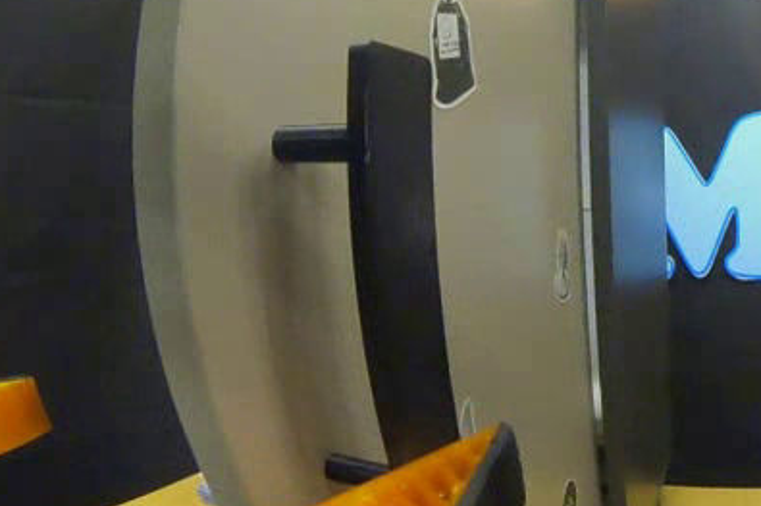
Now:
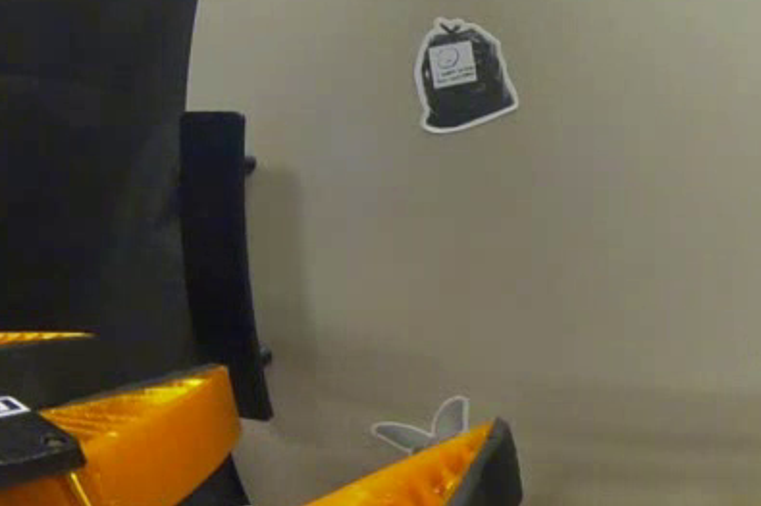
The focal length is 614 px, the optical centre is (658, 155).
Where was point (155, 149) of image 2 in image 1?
hidden
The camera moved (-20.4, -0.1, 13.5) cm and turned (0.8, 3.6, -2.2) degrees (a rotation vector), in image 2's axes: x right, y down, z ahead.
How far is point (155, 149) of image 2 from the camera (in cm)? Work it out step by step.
In image 1: hidden, so can't triangulate
Depth ≈ 66.4 cm
